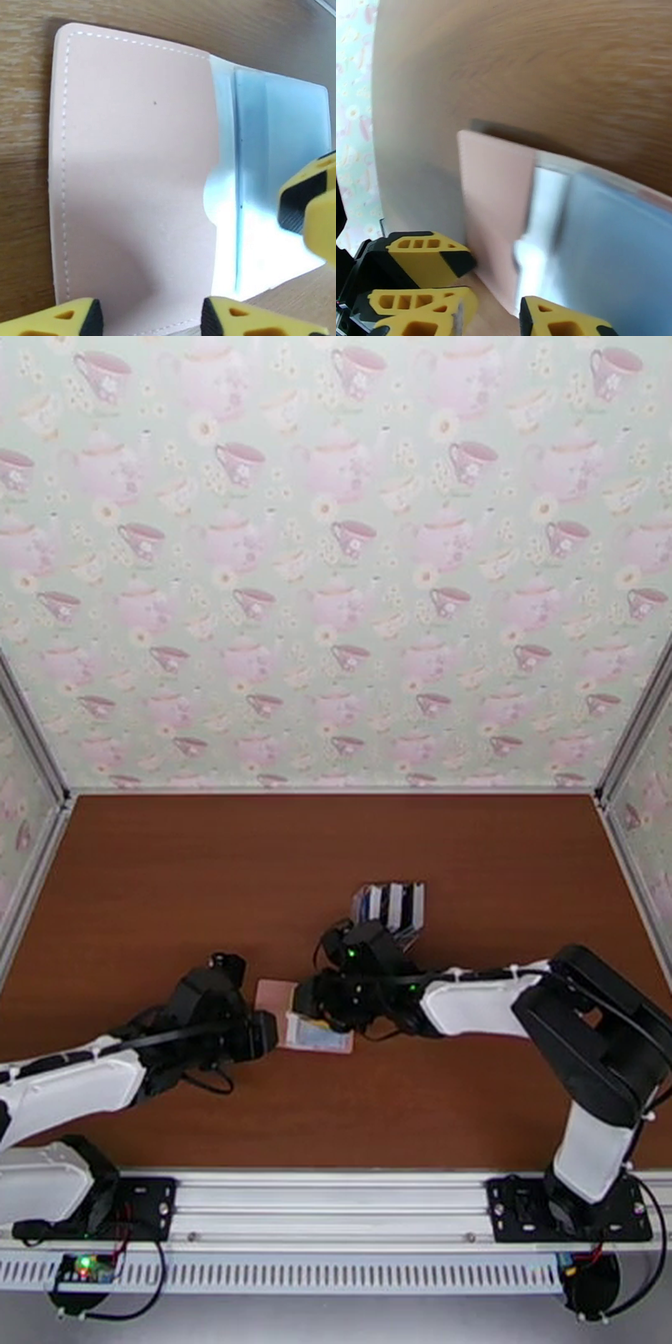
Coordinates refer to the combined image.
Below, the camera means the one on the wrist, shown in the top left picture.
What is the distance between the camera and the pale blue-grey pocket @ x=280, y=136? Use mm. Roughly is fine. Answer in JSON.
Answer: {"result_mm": 138}
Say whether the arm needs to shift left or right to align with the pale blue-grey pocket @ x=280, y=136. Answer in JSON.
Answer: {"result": "right"}
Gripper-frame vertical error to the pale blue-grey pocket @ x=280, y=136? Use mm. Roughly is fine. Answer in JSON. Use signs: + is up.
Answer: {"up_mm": 25}
